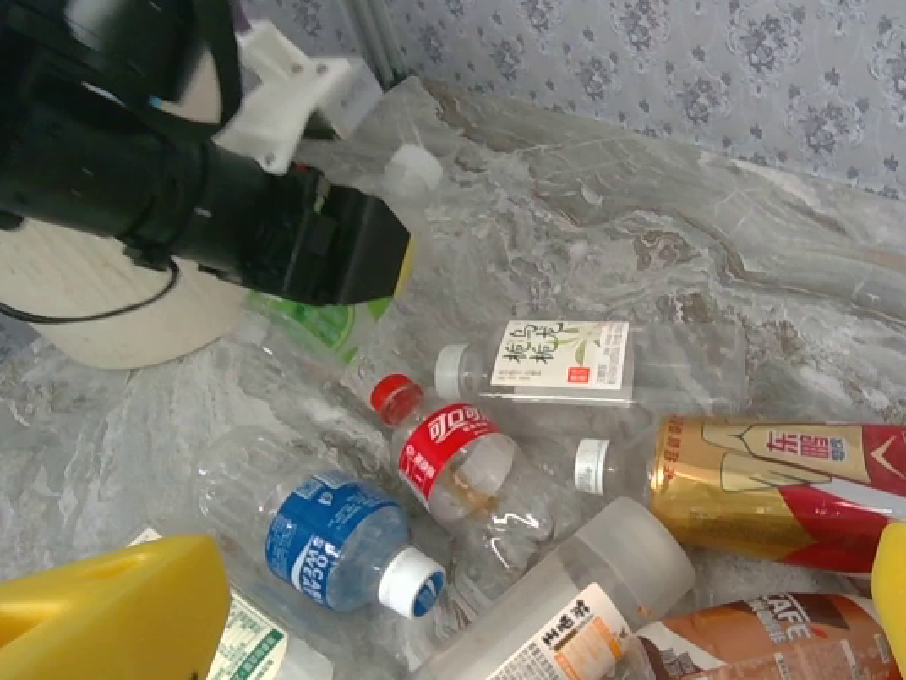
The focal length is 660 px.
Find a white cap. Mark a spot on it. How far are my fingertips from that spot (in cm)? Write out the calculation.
Where the fingertips would meet: at (550, 560), depth ≈ 9.3 cm
White cap: at (411, 584), depth ≈ 32.9 cm
Ahead = object depth - fingertip depth = 32.9 - 9.3 = 23.6 cm
Right of the fingertips ≈ -6.7 cm
Down from the fingertips ≈ 10.2 cm
Straight-line distance = √(ahead² + right² + down²) = √(23.6² + (-6.7)² + 10.2²) = 26.6 cm
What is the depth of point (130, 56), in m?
0.23
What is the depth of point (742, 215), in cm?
54.4
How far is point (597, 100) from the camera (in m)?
0.68
